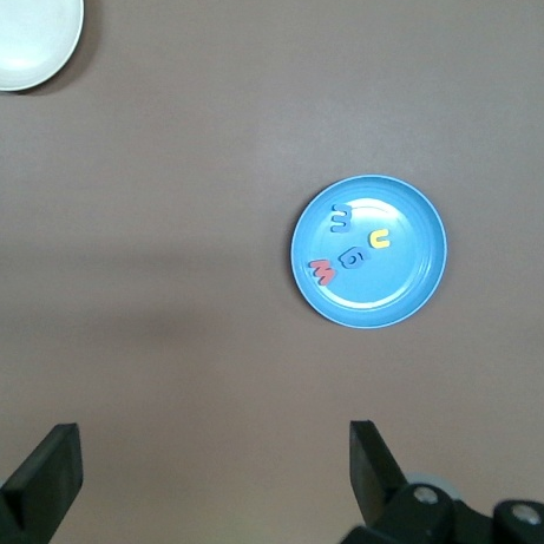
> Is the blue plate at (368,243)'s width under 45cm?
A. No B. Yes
B
